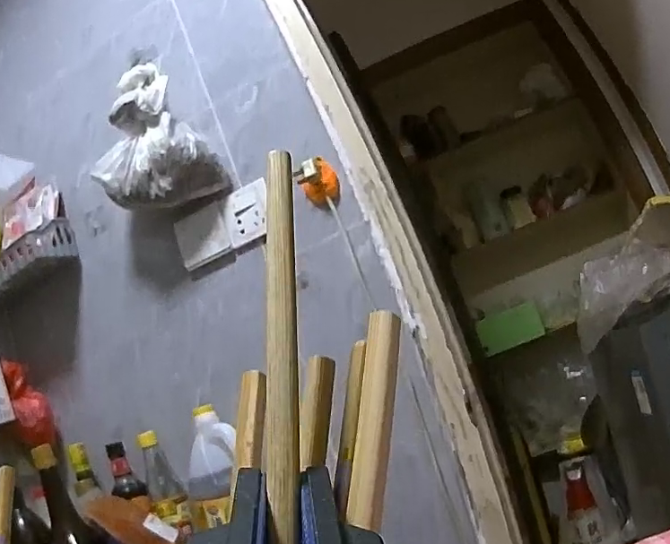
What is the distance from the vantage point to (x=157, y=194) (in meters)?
0.804

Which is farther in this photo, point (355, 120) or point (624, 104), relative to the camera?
point (624, 104)

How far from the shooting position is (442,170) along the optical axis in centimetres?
209.3

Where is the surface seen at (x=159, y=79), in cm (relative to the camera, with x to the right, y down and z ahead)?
(-28.2, -32.8, 84.8)

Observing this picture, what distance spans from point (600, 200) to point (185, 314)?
165.4 cm

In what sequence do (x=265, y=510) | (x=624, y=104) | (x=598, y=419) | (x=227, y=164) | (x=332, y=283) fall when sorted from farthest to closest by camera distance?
(x=624, y=104) > (x=598, y=419) > (x=227, y=164) > (x=332, y=283) > (x=265, y=510)

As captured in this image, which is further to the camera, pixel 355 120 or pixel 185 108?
pixel 185 108

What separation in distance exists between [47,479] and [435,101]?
6.356 feet

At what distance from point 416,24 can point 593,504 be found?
1.854m

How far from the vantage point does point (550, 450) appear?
176.6 centimetres

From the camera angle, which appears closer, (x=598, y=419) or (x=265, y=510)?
(x=265, y=510)

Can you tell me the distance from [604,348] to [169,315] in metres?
1.003

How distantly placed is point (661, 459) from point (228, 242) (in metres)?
0.995

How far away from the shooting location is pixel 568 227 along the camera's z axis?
6.349 ft

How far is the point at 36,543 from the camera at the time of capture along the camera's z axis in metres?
0.676

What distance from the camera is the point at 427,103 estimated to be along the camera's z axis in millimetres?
2144

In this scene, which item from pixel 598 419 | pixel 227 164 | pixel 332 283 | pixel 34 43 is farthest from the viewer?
pixel 598 419

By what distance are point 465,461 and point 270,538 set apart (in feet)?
2.220

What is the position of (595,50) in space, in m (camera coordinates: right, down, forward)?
(0.959, -0.827, 1.748)

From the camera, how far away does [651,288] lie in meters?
1.075

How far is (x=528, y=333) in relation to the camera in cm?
178.4

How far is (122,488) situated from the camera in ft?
2.605

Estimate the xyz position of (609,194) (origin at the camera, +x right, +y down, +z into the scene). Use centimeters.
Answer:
(102.9, -31.4, 187.8)
